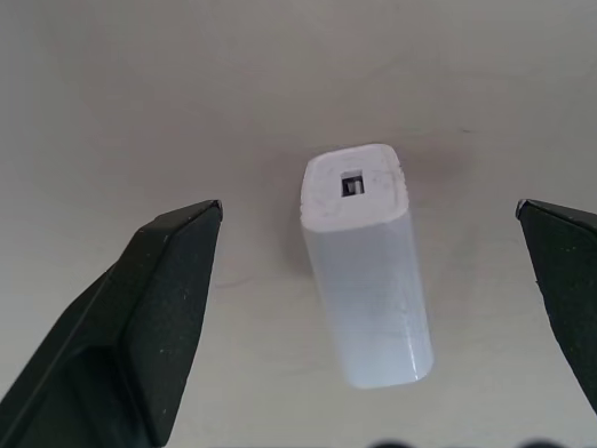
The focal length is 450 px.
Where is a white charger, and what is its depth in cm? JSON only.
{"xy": [363, 262], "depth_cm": 9.5}
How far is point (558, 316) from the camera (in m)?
0.086
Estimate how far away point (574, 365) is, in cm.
8.0
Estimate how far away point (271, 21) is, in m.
0.099
